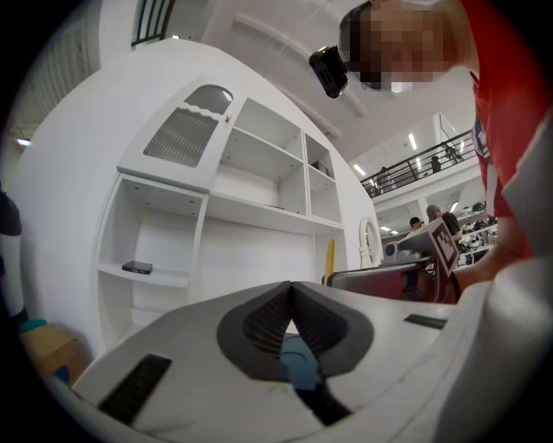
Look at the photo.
What distance is the spot at pixel column 307, row 208 from the camera at (metres)? Round it. Just the number.

0.57

Tell me the distance between the camera and the spot at pixel column 353, row 215. I need it in metres. Round it. Just the number.

1.37

Can you tell how far the spot at pixel column 263, row 245 is from the camera (metres)? Round it. Just the number.

0.64

The spot at pixel column 257, row 207 and the spot at pixel column 294, row 163: which one is nearer to the camera?

spot at pixel column 257, row 207

